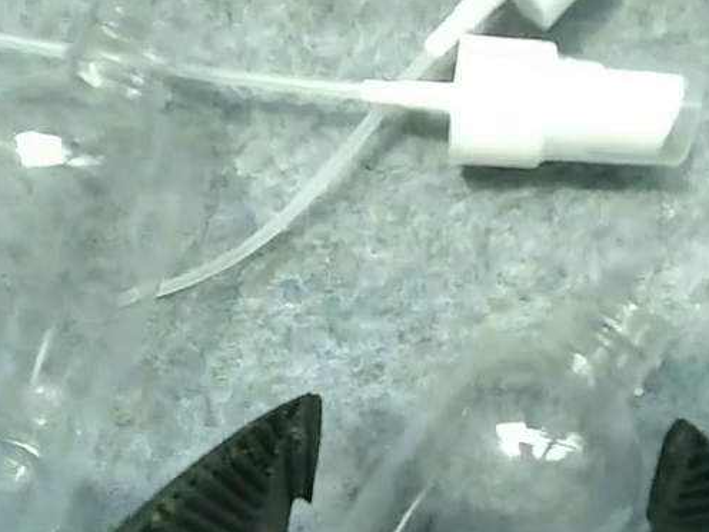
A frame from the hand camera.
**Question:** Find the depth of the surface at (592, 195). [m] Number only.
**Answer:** 0.129

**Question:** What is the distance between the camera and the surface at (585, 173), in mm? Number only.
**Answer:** 129

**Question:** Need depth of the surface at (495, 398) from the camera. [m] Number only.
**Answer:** 0.139

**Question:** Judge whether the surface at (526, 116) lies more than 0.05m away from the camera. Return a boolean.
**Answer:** True

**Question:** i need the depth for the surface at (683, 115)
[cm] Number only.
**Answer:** 11.3

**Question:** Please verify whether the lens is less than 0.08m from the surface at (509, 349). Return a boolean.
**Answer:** False

